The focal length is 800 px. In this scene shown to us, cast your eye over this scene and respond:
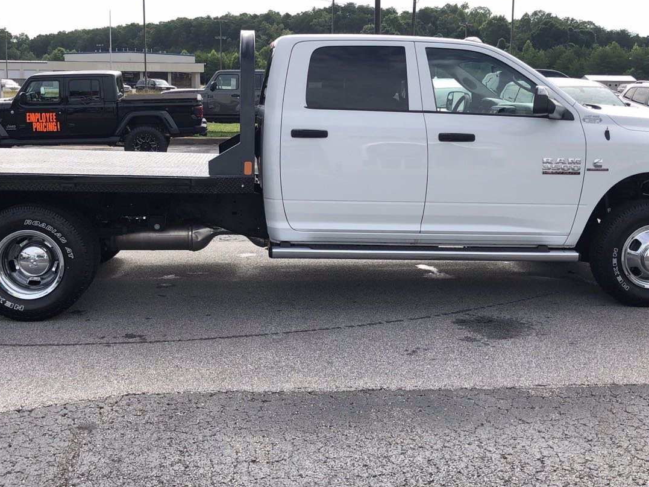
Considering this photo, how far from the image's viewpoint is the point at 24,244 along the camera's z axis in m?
5.89

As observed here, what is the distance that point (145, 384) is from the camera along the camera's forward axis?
4.73 metres

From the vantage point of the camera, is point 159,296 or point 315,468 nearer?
point 315,468

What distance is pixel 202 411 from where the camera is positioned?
4365mm

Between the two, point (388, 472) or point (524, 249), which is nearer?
point (388, 472)

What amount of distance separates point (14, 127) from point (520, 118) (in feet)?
45.2

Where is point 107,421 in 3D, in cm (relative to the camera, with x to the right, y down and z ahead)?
(-114, 94, 422)

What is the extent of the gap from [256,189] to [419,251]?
4.36ft

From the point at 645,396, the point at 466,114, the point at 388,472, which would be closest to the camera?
the point at 388,472

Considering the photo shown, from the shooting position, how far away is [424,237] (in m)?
6.22

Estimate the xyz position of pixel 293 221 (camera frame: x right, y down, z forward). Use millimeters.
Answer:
(-241, -170, 6109)

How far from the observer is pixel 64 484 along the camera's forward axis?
11.7 ft

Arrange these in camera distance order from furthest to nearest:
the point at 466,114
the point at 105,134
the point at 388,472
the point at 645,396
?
the point at 105,134 > the point at 466,114 > the point at 645,396 > the point at 388,472

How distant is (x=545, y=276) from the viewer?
7.58 meters

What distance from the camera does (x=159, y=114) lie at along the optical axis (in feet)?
56.8

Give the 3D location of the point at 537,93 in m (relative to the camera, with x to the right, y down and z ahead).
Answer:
(1.60, -1.13, 6.03)

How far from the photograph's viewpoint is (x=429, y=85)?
6131 mm

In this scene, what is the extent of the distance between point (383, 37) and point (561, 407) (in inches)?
121

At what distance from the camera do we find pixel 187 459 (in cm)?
382

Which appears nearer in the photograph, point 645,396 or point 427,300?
point 645,396

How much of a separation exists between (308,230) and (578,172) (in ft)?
6.99

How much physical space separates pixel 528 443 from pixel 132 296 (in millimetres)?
3699

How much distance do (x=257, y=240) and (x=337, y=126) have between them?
118 cm
